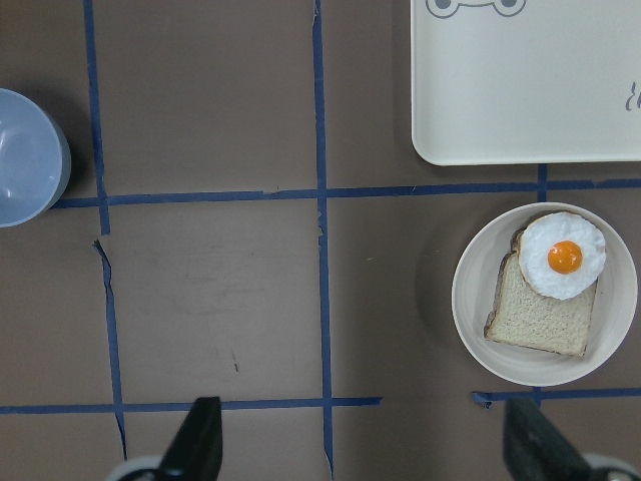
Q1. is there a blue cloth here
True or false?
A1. False

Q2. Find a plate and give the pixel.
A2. (x=475, y=292)

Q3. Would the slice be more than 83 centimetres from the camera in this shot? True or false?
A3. False

